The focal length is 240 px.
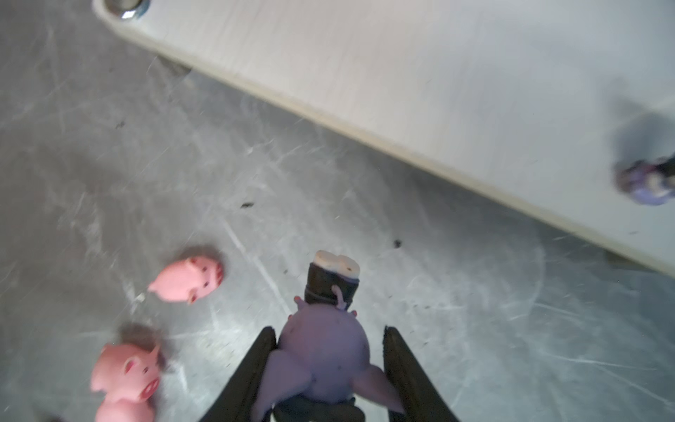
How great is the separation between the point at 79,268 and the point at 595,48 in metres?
0.45

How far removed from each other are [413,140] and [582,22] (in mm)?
162

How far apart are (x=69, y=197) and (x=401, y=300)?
31.0cm

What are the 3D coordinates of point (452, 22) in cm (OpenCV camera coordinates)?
(9.1, -12.6, 17.5)

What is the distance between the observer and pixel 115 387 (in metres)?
0.17

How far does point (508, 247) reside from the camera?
0.745 ft

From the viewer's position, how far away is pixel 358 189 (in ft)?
0.74

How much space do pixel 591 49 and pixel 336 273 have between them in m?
0.25

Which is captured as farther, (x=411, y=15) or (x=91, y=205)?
(x=91, y=205)

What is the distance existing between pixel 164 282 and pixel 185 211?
5.9 centimetres

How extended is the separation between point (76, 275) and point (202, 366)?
5.18 inches

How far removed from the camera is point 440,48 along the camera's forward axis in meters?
0.17

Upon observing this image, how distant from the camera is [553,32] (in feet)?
0.58

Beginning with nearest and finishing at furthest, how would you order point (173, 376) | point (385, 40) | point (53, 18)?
point (385, 40) < point (173, 376) < point (53, 18)

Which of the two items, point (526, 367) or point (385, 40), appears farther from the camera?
point (526, 367)

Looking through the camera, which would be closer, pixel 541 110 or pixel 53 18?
pixel 541 110

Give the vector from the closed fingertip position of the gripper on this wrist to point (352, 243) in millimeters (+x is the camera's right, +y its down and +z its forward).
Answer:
(22, -16, 125)

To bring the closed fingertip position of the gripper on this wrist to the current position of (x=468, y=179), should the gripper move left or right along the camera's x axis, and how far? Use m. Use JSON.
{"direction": "right", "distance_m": 0.099}

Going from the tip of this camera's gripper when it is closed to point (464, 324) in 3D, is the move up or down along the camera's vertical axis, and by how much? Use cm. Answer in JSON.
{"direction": "down", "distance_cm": 5.3}

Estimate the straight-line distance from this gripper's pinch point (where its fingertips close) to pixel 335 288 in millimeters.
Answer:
18

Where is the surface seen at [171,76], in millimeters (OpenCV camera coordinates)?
(-152, -114, 227)

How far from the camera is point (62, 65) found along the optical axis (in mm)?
222

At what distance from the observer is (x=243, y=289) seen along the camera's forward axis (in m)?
0.21

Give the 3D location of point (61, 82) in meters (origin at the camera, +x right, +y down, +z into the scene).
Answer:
(-0.250, -0.107, 0.221)

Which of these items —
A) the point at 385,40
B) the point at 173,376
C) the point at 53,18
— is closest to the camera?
the point at 385,40

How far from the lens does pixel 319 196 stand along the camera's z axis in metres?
0.22

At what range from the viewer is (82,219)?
0.687 ft
